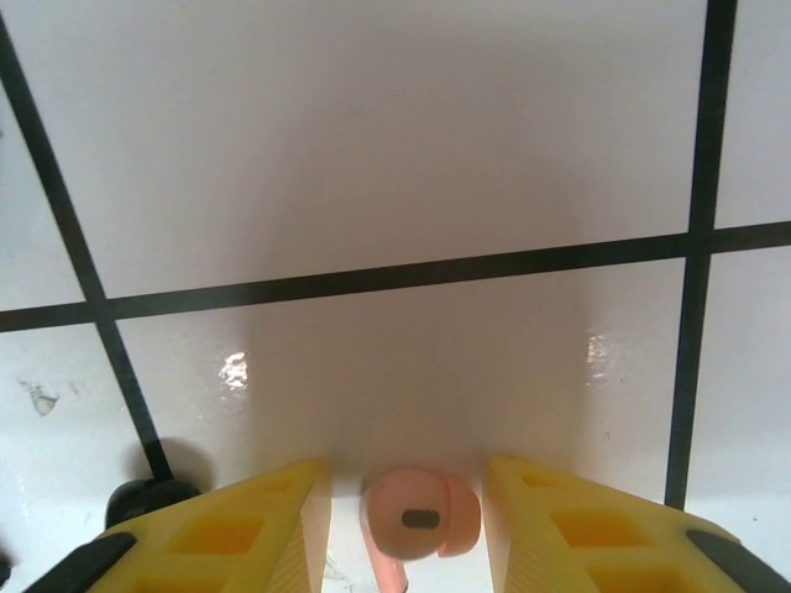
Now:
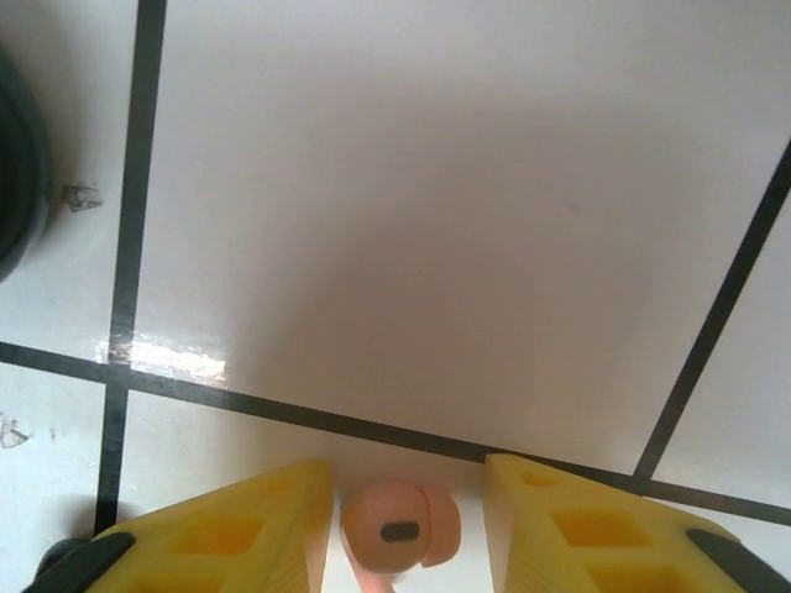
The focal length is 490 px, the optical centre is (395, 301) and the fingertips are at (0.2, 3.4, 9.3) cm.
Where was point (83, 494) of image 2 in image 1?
[126, 439]
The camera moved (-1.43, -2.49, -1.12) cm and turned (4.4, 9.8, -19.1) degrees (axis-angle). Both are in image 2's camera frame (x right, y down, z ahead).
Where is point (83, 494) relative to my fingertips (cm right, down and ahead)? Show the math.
Match in image 1: (126, 439)
Lens distortion: small
Without the rotation = (126, 439) rotated by (-4.4, -9.8, 19.1) degrees = (-45, 374)
Shift in x = -45 - 83 = -128 px
Pixels from centre = -45 - 395 = -440 px
Depth = (focal length * move right - pixels from centre * move ahead) / shift = (490 * (-1.43) - (-440) * (-1.12)) / (-128) = (-700.7 - 492.8) / (-128) = -1193.5 / (-128) = 9.3 cm
Right of the camera = (x - centre x) * depth / focal length = (83 - 395) * 9.3 / 490 = -5.9 cm
Down from the camera = (y - centre y) * depth / focal length = (494 - 301) * 9.3 / 490 = 3.7 cm
Offset = (right, down, depth) - fingertips = (-5.9, 3.7, 9.3) - (0.2, 3.4, 9.3) = (-6.1, 0.3, 0.0) cm
Between the fingers? no
